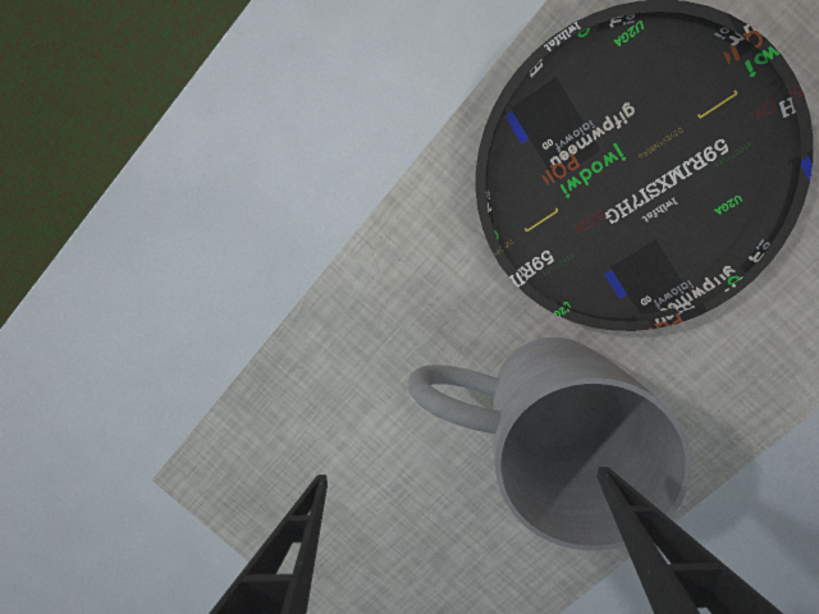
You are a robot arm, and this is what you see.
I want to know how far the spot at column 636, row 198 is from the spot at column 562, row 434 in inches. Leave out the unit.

5.2

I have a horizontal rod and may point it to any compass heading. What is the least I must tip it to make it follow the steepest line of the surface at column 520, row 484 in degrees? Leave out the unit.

88

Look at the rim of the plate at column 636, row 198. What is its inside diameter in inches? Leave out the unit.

5.6

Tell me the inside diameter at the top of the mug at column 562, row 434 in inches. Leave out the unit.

2.7

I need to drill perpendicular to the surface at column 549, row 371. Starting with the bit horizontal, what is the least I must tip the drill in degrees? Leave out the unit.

1

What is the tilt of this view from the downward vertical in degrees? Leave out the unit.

13

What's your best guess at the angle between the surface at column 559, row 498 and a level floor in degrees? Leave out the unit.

87

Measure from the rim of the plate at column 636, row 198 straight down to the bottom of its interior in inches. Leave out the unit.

0.4

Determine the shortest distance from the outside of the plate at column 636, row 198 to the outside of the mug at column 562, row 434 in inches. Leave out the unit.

0.4

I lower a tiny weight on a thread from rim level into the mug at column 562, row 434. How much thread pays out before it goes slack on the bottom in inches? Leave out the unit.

2.9

